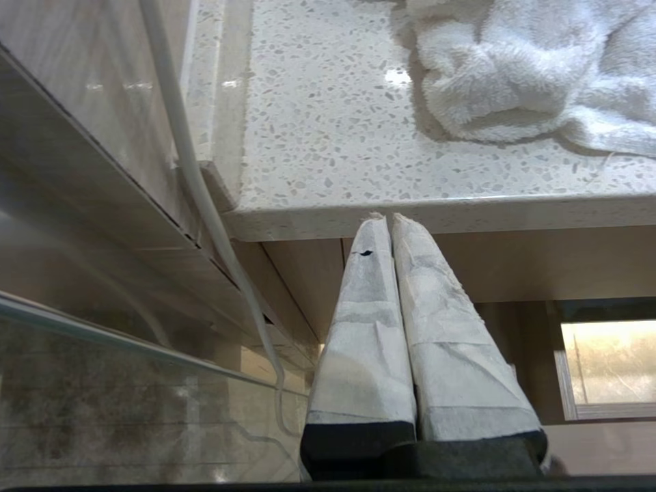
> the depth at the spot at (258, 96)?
roughly 29.3 cm
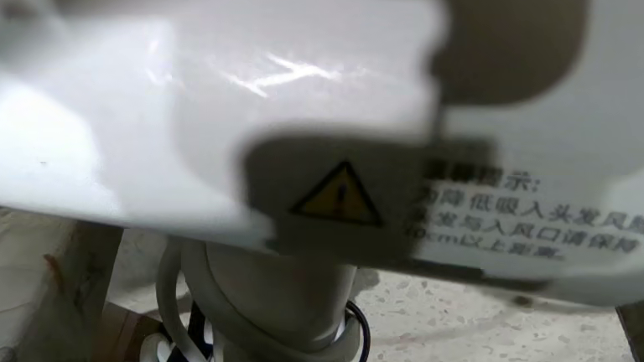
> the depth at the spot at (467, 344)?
roughly 19.5 cm
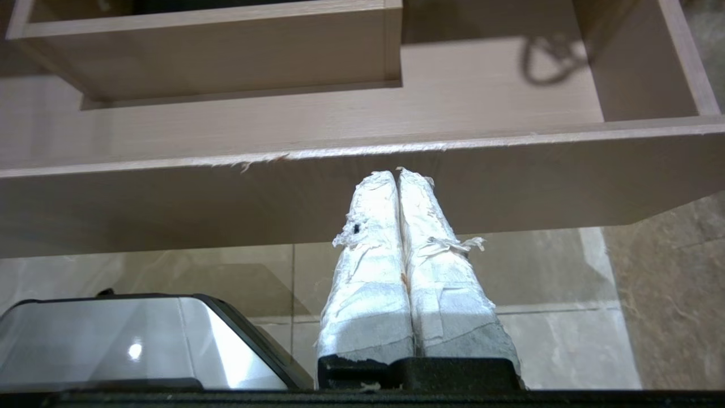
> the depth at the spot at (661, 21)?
roughly 30.1 cm
